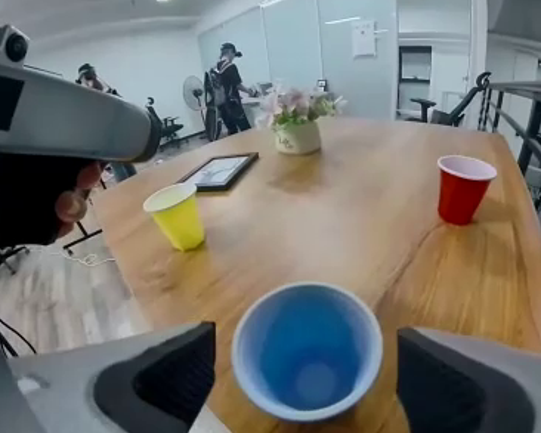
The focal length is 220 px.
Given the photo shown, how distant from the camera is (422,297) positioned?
0.176m

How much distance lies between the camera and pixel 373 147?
54.8cm

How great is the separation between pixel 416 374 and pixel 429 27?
18.220 feet

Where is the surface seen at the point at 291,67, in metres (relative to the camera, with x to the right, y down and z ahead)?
(0.296, -2.456, 3.264)

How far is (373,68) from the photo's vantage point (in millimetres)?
2471

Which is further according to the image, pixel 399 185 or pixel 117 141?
pixel 399 185

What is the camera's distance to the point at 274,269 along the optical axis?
0.252 m

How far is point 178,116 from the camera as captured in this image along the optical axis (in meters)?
4.871

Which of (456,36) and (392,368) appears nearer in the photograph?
(392,368)

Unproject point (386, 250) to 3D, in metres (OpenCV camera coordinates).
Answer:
(0.135, 0.040, 0.238)

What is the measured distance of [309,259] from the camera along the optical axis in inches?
10.03

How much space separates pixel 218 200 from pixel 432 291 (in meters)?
0.378

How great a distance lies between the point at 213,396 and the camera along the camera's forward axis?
14.8 cm

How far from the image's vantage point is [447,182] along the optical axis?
0.743 feet

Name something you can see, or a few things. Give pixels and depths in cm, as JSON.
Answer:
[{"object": "bench", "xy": [340, 164], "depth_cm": 47.4}, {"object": "blue cup", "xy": [306, 350], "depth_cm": 12.6}]

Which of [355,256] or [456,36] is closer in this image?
[355,256]

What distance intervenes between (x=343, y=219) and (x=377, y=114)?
3158 millimetres

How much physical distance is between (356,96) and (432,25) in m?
2.688
